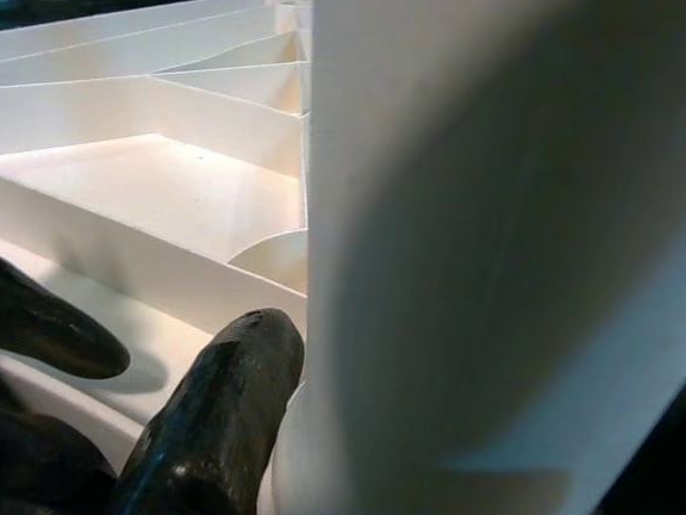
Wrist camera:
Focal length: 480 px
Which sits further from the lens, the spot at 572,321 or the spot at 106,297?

The spot at 106,297.

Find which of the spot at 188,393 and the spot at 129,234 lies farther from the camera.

The spot at 129,234.

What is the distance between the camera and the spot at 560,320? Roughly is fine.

~6 centimetres.

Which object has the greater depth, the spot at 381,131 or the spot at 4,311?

The spot at 4,311.

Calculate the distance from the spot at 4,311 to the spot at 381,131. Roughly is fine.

~12 centimetres.

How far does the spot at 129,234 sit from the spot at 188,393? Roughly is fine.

~11 centimetres.

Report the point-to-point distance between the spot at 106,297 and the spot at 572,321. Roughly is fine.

~16 centimetres.

